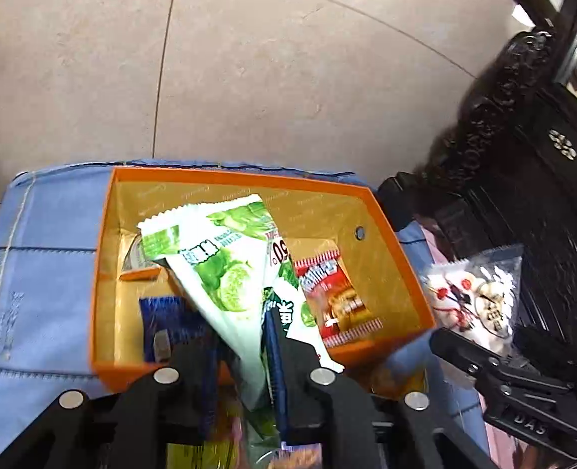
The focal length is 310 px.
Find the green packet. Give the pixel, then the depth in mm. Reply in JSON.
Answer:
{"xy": [227, 261], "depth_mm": 108}

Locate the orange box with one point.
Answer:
(106, 261)

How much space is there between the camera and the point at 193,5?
0.915 ft

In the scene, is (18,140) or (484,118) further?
(484,118)

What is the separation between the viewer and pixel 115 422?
2.24 inches

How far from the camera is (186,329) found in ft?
0.92

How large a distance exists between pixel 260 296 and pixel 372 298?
33.5cm

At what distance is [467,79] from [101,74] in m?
0.59

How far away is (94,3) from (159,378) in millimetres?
397

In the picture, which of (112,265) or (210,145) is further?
(210,145)

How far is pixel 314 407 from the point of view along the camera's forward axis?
7.1cm

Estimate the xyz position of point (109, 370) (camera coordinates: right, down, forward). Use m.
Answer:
(-0.122, 0.096, 0.173)

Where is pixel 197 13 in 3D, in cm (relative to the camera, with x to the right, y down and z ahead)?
(-9.7, -26.8, 28.8)

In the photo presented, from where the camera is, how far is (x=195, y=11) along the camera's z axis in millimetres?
286

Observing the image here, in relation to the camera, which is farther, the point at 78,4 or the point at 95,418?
the point at 78,4

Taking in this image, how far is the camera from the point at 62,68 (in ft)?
0.90

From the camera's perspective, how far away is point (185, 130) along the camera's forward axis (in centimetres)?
41.6

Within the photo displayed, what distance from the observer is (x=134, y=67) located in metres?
0.32

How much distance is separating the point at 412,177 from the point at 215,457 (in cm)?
50.3
